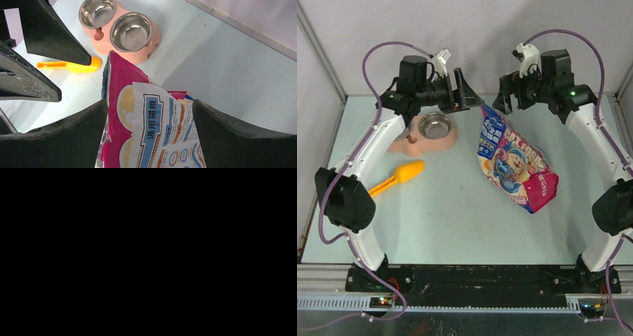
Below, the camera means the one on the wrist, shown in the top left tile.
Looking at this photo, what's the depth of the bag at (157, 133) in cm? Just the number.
19.8
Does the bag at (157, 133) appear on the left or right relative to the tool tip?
right
